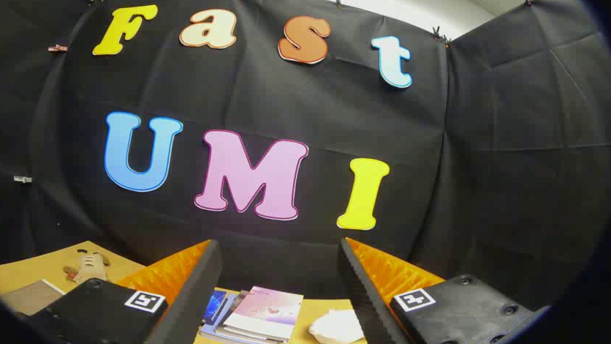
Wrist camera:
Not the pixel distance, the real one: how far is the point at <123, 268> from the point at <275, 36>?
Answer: The segment joining the point at <123, 268> and the point at <275, 36> has a length of 115.7 centimetres.
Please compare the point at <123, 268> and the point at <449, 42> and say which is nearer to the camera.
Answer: Comparing the point at <123, 268> and the point at <449, 42>, the smaller distance from the camera belongs to the point at <123, 268>.
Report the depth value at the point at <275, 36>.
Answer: The camera is separated from the point at <275, 36> by 77.2 centimetres.
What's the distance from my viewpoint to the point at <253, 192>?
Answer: The point at <253, 192> sits 77.5 centimetres from the camera.
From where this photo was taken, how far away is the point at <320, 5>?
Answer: Looking through the camera, the point at <320, 5> is about 79.8 centimetres away.
